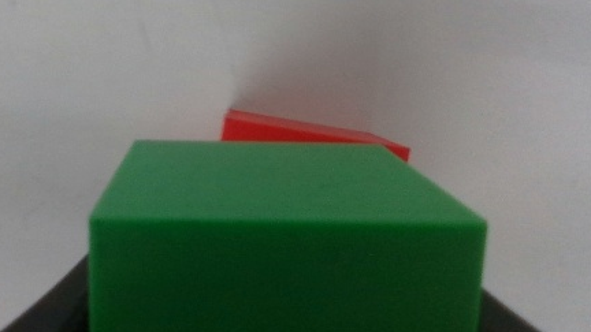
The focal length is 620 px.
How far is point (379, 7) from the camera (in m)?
0.20
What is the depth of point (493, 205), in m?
0.21
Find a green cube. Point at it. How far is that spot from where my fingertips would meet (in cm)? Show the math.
Where the fingertips would meet: pixel (259, 298), depth ≈ 11.9 cm
Green cube: pixel (286, 253), depth ≈ 8.7 cm
Ahead = object depth - fingertip depth = 8.7 - 11.9 = -3.2 cm
Right of the fingertips ≈ 0.2 cm
Down from the fingertips ≈ -1.5 cm
Total distance = sqrt(ahead^2 + right^2 + down^2) = sqrt((-3.2)^2 + 0.2^2 + (-1.5)^2) = 3.5 cm
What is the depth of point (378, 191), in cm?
10.6
